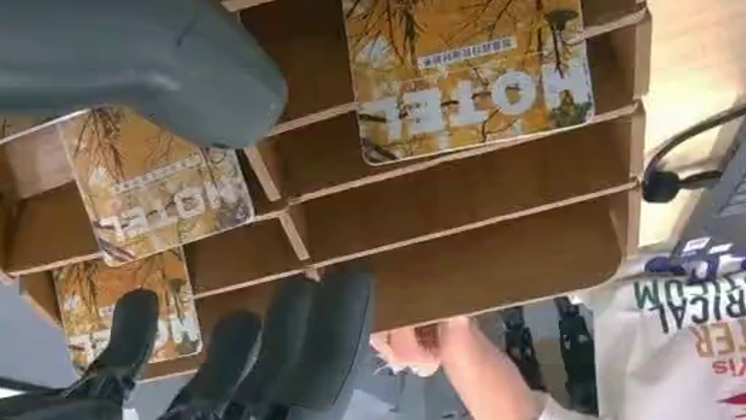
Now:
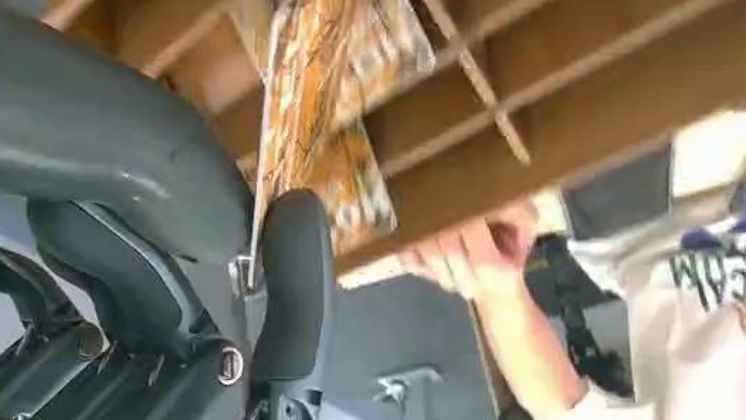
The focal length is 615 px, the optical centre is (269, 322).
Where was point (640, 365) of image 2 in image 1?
[604, 381]
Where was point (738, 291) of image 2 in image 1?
[697, 315]
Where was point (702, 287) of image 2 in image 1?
[663, 310]
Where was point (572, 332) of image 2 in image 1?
[565, 318]
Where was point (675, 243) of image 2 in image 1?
[640, 268]
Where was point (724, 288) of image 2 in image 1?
[683, 313]
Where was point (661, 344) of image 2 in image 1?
[622, 363]
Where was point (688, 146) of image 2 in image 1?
hidden
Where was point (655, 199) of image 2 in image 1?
hidden
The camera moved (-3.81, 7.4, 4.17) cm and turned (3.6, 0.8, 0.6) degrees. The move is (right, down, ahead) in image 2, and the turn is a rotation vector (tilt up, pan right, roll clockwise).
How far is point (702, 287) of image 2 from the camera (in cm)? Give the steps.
Match in image 1: (663, 310)
Lens distortion: small
Without the rotation = (663, 310) rotated by (-3.6, -0.8, -0.6) degrees = (651, 345)
Shift in y = 345 − 287 = 58 px
Pixels from centre = 345 − 322 = 23 px
Depth = (focal length × move down − pixels from centre × move ahead) / shift = (615 × 7.4 − 23 × 4.17) / 58 = (4551 − 95.91) / 58 = 4455.09 / 58 = 76.8 cm
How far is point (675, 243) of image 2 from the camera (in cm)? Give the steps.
Match in image 1: (640, 268)
Lens distortion: small
Without the rotation = (640, 268) rotated by (-3.6, -0.8, -0.6) degrees = (627, 303)
Shift in y = 303 − 243 = 60 px
Pixels from centre = 303 − 322 = -19 px
Depth = (focal length × move down − pixels from centre × move ahead) / shift = (615 × 7.4 − (-19) × 4.17) / 60 = (4551 − (-79.23)) / 60 = 4630.23 / 60 = 77.2 cm
